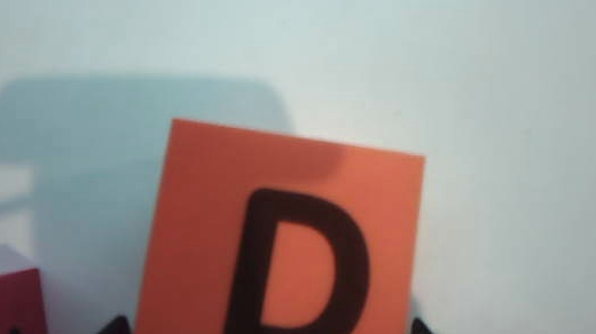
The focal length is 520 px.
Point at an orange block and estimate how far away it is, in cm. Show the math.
Location: (277, 285)
Endpoints: (148, 255), (409, 294)
Size in pixels = √((409 − 148)² + (294 − 255)²) = 264 px
Physical size ≈ 4.9 cm
Distance from the camera = focal length × physical size / size in pixels = 520 × 4.9 / 264 = 9.7 cm
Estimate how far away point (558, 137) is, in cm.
15.7
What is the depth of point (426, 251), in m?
0.15
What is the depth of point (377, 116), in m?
0.15
